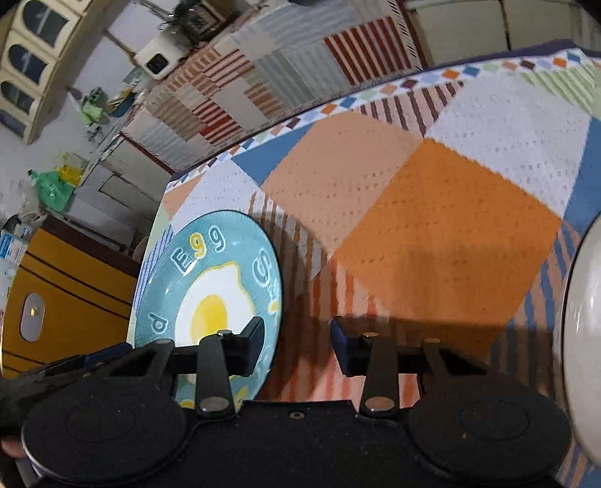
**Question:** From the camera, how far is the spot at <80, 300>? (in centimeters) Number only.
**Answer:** 43.1

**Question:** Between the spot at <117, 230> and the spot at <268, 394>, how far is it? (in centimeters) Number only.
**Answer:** 235.1

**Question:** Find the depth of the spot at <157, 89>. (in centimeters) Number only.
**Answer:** 98.8

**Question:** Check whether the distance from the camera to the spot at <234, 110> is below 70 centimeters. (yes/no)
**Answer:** No

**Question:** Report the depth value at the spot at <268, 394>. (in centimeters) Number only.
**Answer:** 18.9

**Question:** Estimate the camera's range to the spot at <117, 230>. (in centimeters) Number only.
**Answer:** 199.8

